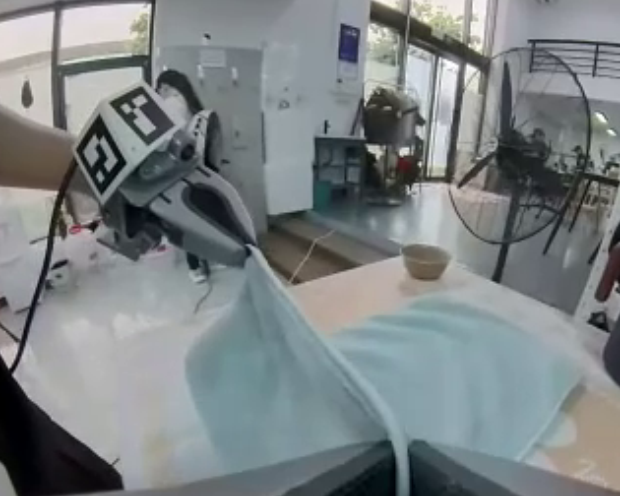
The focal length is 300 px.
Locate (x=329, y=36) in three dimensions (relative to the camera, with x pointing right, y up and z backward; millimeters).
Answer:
(90, 2487, -3266)

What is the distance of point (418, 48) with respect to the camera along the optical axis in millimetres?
4108

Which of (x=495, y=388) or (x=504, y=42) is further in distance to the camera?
(x=504, y=42)

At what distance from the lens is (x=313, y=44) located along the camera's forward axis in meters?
3.208

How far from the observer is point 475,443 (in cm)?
22.1

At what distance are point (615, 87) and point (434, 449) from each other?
6.990m

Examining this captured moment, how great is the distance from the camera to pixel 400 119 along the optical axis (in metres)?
3.435

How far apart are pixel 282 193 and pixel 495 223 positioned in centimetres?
237.9

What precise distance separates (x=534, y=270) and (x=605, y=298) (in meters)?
1.761

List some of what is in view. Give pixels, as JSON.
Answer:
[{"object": "towel", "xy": [270, 369]}]

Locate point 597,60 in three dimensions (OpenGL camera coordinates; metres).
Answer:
(5.034, 4.009, -3.591)

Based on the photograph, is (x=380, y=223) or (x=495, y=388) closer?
(x=495, y=388)

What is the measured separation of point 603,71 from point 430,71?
11.563ft

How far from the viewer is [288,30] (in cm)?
303.0

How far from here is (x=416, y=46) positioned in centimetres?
407.3

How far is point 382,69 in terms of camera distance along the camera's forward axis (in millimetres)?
3929

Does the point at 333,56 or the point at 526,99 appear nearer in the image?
the point at 526,99

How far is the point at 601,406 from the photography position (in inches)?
8.59
